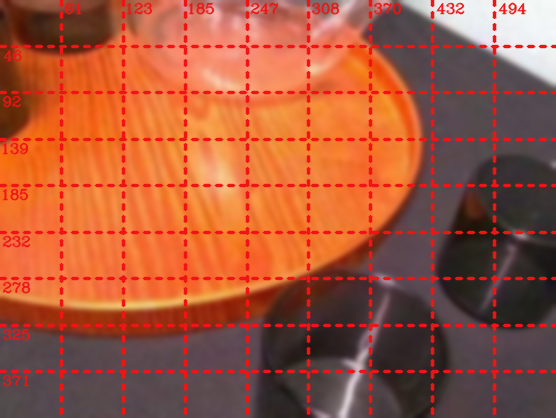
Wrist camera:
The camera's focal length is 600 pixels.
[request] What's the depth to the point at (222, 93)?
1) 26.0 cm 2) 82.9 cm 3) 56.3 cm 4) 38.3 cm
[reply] 4
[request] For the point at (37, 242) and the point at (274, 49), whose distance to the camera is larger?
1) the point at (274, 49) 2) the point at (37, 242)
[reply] 1
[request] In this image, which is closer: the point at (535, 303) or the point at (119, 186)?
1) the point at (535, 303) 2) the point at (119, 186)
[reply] 1
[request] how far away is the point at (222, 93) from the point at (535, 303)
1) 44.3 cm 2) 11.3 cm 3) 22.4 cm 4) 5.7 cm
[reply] 3
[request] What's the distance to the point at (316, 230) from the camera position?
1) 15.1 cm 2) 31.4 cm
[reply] 2
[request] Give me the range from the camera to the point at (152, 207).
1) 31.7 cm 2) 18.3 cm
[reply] 1
